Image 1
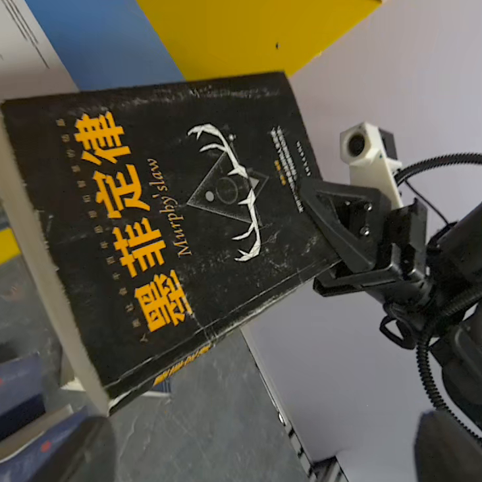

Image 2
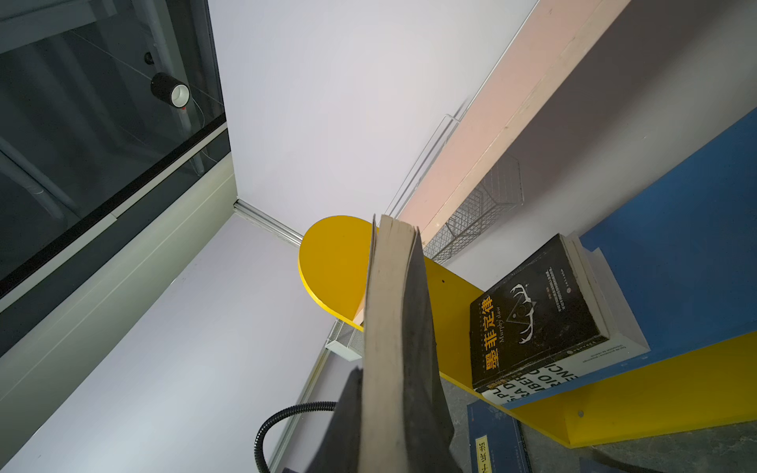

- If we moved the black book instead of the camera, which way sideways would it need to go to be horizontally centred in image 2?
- Left.
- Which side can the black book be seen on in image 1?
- Left.
